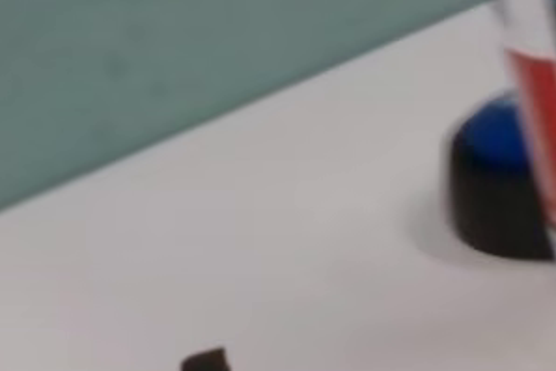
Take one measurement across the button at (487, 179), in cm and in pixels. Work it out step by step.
Real size ≈ 5.1 cm
Edge pixels: (473, 114), (505, 258)
Apparent size = √((505 - 473)² + (258 - 114)²) = 148 px
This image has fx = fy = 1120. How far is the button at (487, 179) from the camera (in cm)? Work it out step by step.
Distance from the camera = focal length × real size / apparent size = 1120 × 5.1 / 148 = 38.6 cm
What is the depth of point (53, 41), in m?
0.555
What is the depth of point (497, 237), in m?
0.359
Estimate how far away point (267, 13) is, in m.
0.586
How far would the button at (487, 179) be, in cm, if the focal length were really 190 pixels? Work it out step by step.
Distance from the camera = focal length × real size / apparent size = 190 × 5.1 / 148 = 6.5 cm
